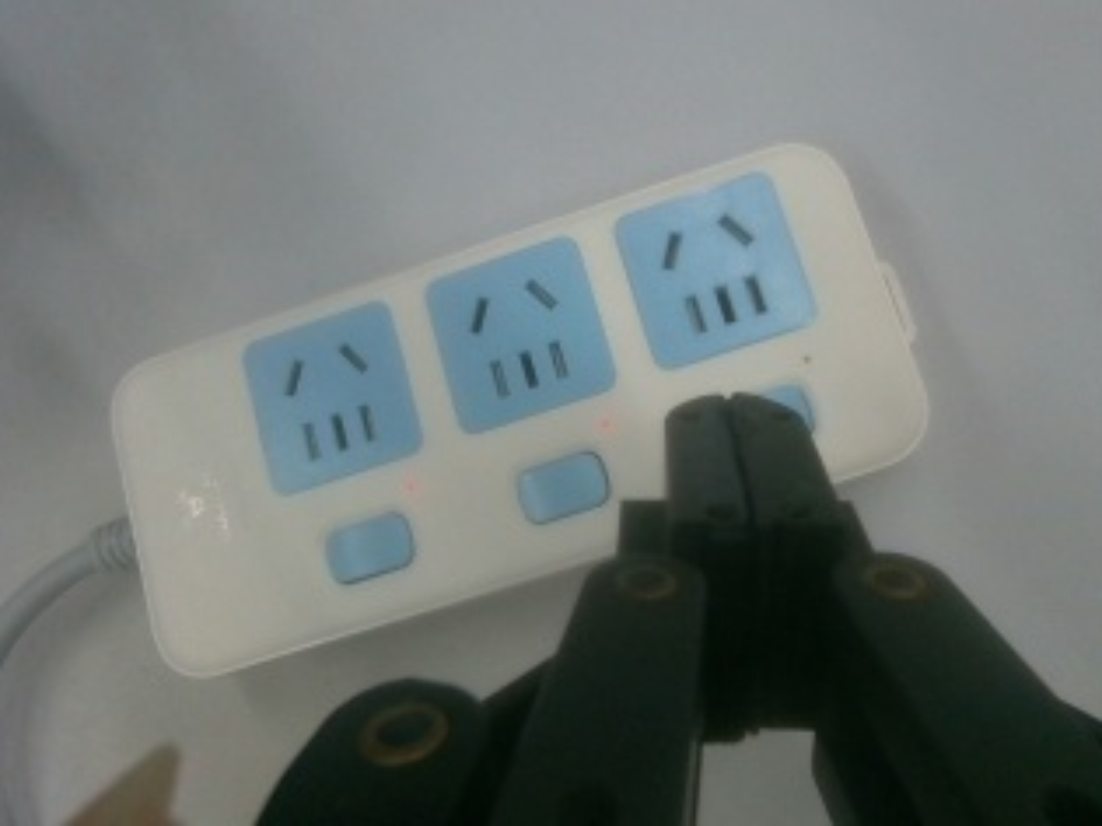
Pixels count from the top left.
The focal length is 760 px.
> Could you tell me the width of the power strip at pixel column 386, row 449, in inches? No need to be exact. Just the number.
3
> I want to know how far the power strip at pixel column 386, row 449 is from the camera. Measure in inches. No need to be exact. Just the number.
6
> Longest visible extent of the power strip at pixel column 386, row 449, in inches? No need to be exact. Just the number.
7
